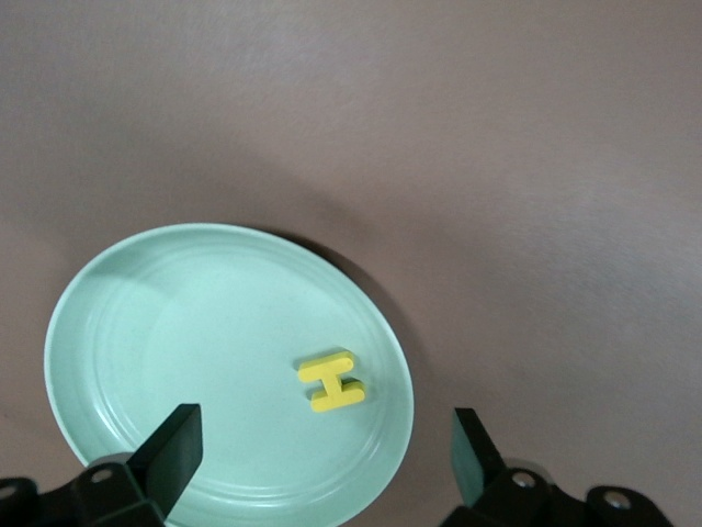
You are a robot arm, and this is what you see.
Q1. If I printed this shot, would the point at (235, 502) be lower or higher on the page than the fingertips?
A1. lower

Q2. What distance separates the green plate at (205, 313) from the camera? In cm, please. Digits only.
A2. 24

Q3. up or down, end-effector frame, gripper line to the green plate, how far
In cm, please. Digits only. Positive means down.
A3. -3

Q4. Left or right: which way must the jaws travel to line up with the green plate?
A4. left

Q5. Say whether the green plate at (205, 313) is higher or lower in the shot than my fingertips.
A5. higher

